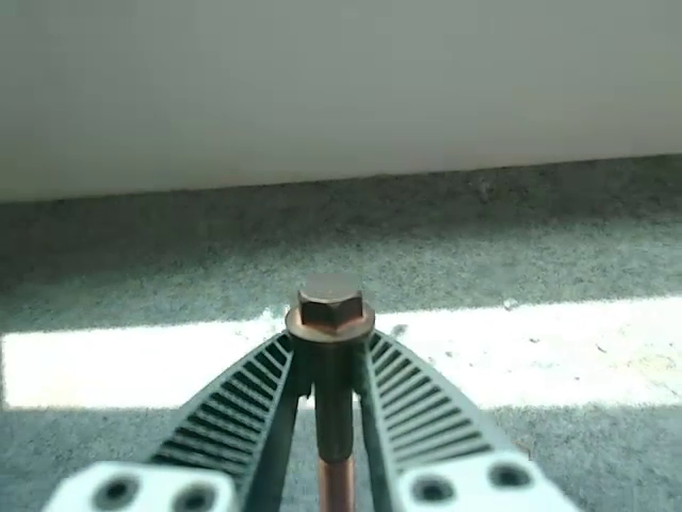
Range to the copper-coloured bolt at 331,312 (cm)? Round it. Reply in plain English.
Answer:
The copper-coloured bolt at 331,312 has a depth from the camera of 10 cm.
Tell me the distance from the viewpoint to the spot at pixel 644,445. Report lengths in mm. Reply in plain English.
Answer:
The z-distance from the camera to the spot at pixel 644,445 is 274 mm.
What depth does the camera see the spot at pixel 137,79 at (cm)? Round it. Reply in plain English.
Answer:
From where the picture was taken, the spot at pixel 137,79 is about 42 cm away.
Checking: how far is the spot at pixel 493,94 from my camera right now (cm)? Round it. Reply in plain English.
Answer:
The spot at pixel 493,94 lies at roughly 43 cm from the camera.
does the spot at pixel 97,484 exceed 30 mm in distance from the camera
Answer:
Yes.
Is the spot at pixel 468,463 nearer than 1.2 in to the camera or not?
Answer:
No.
